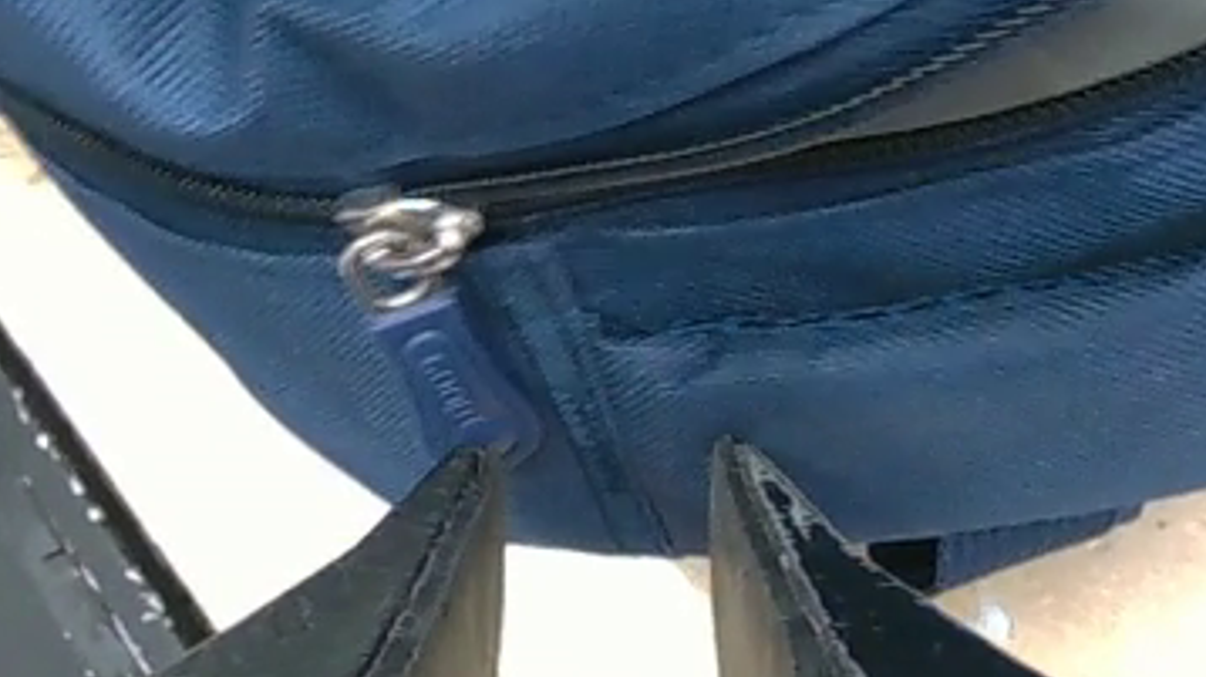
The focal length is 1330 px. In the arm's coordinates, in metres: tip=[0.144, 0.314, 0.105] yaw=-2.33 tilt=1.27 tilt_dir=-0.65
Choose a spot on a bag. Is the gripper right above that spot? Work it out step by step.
Bag: at (978, 5)
Where the gripper would land: (600, 473)
Error right in the image ≈ 0.049 m
Error up in the image ≈ 0.020 m
Image right, in the arm's axes = (cos(yaw), sin(yaw)) = (cos(-2.33), sin(-2.33)) = (-0.688, -0.725)
Image up, in the arm's axes = (-sin(yaw), cos(yaw)) = (0.725, -0.688)
Move = error right × image right + error up × image up = 0.049 × (-0.688, -0.725) + 0.020 × (0.725, -0.688) = (-0.019, -0.049) m
Goal = tip + move = (0.144, 0.314) + (-0.019, -0.049) = (0.125, 0.265) m
Distance to move = √((-0.019)² + (-0.049)²) = 0.053 m
Lined up (within 0.02 m)? 0.053 ≥ 0.02, so no
